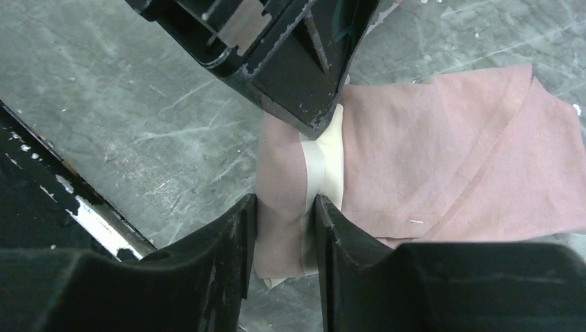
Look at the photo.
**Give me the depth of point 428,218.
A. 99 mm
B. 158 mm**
B

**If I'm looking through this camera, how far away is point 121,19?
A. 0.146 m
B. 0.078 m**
A

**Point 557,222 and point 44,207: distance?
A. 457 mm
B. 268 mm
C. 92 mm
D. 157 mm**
B

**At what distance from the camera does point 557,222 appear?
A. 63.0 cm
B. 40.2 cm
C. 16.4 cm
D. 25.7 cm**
C

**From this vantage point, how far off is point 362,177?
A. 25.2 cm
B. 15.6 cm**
B

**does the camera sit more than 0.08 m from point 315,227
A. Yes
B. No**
A

